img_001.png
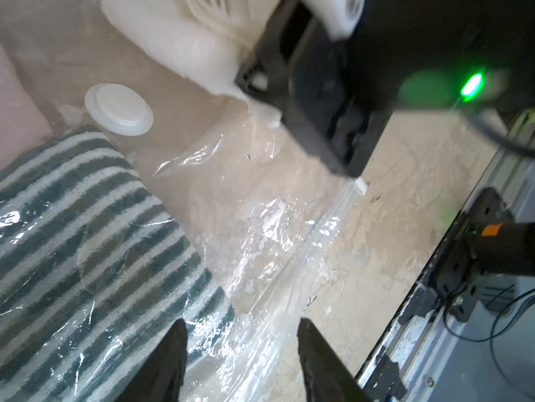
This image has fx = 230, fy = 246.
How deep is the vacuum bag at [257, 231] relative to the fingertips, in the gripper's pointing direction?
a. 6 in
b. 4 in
a. 6 in
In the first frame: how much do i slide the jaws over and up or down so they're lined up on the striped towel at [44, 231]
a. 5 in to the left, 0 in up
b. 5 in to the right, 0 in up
a. 5 in to the left, 0 in up
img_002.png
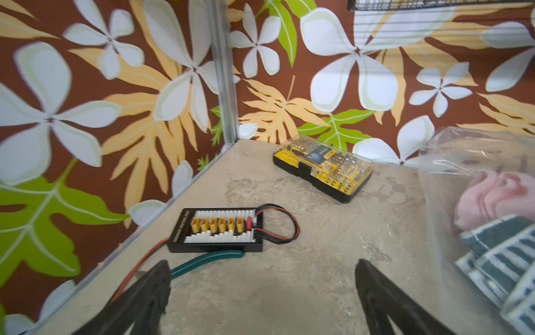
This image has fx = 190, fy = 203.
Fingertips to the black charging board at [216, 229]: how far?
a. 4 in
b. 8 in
b. 8 in
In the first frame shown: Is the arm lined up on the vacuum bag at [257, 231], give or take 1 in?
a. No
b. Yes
a. No
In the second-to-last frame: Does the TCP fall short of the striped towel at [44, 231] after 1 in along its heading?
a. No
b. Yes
b. Yes
